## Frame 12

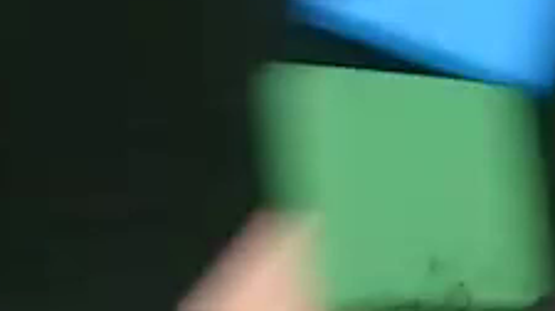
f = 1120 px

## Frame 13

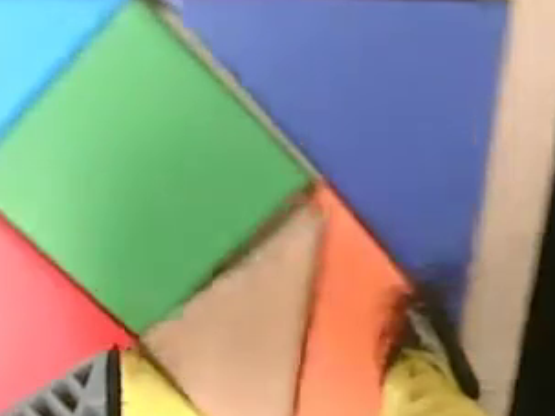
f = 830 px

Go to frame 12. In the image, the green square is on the right.
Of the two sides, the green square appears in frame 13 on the left.
